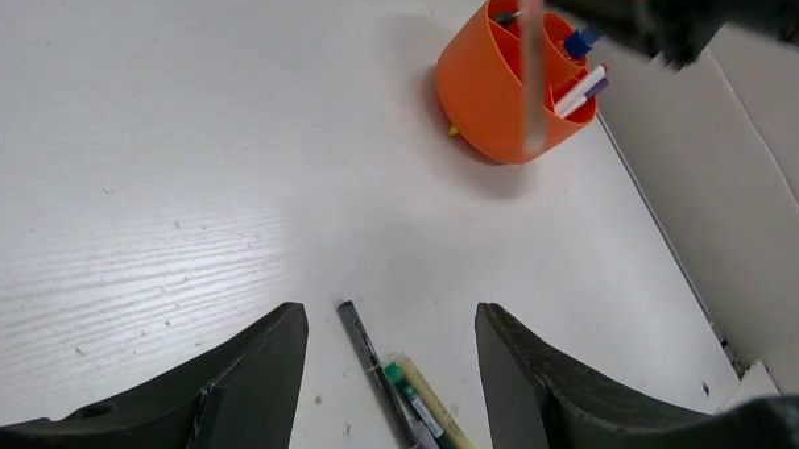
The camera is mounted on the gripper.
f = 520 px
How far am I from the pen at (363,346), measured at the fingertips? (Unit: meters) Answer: 0.201
